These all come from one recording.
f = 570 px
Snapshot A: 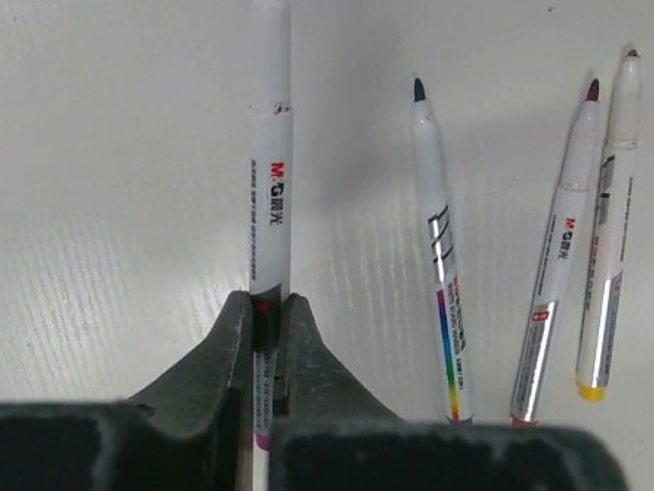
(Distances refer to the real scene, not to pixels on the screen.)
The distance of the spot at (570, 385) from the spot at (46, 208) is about 20.7 centimetres.
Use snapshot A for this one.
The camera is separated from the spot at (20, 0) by 15.8 centimetres.
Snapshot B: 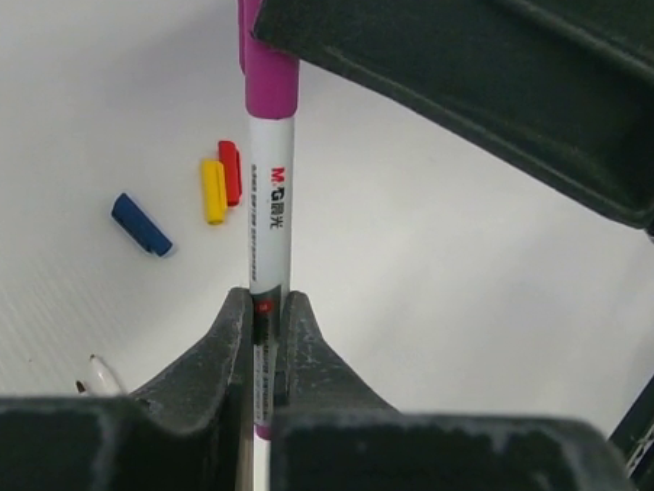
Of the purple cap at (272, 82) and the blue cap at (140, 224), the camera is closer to the purple cap.
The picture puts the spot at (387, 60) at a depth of 10.1 centimetres.
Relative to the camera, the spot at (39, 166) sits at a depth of 31.6 centimetres.
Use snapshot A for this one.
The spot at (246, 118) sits 17.8 centimetres from the camera.
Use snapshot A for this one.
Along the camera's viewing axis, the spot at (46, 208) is 18.0 centimetres out.
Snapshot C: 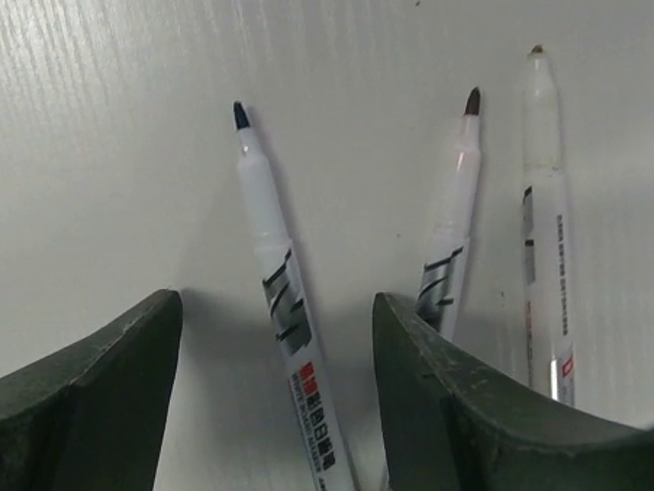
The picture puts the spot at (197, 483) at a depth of 16.0 centimetres.
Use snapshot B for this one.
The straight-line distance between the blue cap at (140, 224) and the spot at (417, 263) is 18.7 centimetres.
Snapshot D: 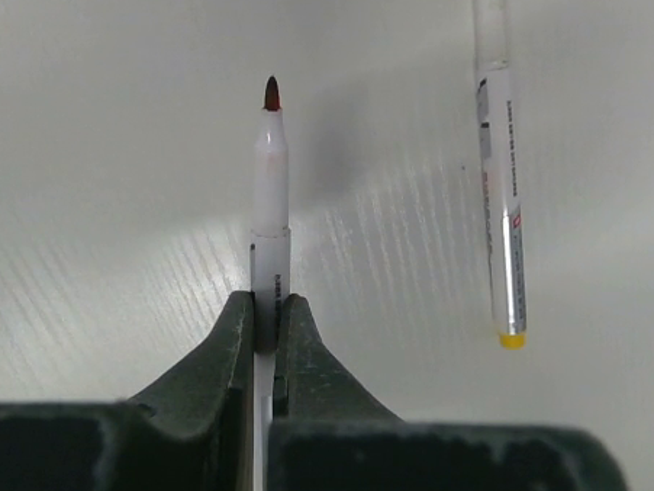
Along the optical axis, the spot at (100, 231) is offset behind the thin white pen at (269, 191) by 4.2 centimetres.
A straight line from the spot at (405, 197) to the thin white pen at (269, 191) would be 6.8 centimetres long.
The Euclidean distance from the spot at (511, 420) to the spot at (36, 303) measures 18.3 centimetres.
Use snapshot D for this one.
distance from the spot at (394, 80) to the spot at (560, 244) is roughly 8.6 centimetres
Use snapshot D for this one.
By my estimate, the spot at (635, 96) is 18.4 centimetres from the camera.
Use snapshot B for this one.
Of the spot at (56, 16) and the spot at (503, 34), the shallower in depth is the spot at (503, 34).
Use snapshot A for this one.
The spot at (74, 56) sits 16.5 centimetres from the camera.
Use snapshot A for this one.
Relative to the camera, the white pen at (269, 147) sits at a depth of 11.7 centimetres.
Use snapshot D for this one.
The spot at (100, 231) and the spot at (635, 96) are 17.4 centimetres apart.
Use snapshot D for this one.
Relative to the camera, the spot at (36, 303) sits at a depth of 17.4 centimetres.
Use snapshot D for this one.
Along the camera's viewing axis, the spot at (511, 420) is 23.3 centimetres out.
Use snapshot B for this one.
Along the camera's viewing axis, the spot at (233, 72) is 38.7 centimetres out.
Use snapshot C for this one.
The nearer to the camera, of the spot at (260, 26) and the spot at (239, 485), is the spot at (260, 26).
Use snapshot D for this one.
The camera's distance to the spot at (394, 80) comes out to 16.8 centimetres.
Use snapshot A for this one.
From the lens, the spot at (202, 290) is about 19.7 centimetres away.
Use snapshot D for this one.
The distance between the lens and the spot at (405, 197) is 18.3 centimetres.
